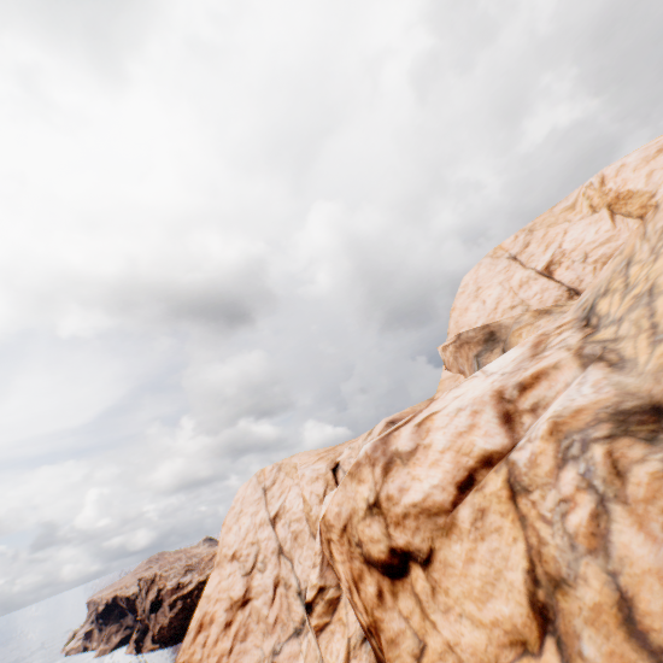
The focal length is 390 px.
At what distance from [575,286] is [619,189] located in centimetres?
716

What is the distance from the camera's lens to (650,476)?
7305 mm

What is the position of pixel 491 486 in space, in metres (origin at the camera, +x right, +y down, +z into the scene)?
(4.41, 4.28, 10.38)

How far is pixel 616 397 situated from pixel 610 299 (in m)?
4.20

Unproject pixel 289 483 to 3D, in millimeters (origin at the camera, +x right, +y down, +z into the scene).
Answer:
(-4800, 18103, 45345)

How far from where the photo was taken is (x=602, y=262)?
27891 millimetres

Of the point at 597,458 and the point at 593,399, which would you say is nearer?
the point at 597,458

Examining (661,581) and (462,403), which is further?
(462,403)

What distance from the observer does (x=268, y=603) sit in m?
39.6

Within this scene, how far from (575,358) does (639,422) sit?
120 inches

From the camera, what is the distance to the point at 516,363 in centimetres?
1296

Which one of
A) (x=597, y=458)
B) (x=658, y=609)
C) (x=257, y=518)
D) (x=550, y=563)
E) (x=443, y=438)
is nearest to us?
(x=658, y=609)

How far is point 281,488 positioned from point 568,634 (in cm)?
4189

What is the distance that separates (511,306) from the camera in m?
33.4

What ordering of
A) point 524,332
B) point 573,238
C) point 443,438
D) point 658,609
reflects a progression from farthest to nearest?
point 573,238
point 524,332
point 443,438
point 658,609

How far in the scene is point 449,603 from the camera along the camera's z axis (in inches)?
431

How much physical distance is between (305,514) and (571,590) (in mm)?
33959

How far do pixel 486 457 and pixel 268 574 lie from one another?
3889cm

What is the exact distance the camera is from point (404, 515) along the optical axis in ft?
41.0

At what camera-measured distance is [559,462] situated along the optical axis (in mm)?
8985

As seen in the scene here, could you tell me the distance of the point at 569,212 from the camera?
3289cm

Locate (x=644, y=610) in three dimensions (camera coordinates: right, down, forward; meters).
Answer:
(5.73, 5.12, 6.79)

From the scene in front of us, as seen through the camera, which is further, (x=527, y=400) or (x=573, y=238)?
(x=573, y=238)
